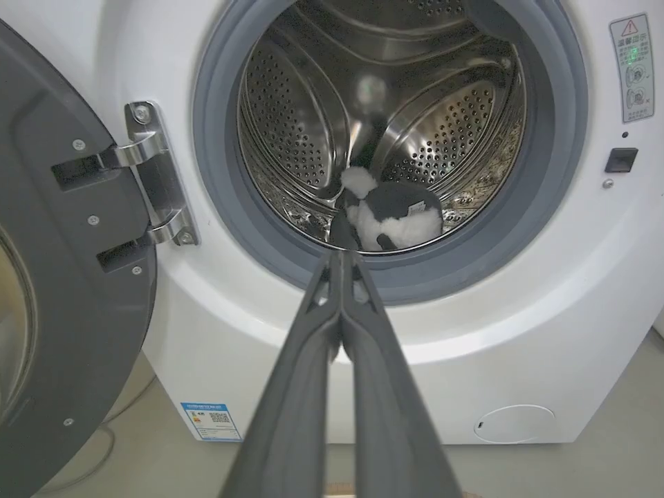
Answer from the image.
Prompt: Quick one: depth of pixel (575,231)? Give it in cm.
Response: The camera is 32.4 cm from pixel (575,231).

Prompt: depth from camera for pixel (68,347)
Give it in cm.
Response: Approximately 29.4 cm.

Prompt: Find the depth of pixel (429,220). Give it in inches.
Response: Looks like 20.5 in.

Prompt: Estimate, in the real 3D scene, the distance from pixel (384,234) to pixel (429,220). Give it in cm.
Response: Around 7.2 cm, point to point.

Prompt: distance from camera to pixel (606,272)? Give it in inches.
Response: It's about 12.7 in away.

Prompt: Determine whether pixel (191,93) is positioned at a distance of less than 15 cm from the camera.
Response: no

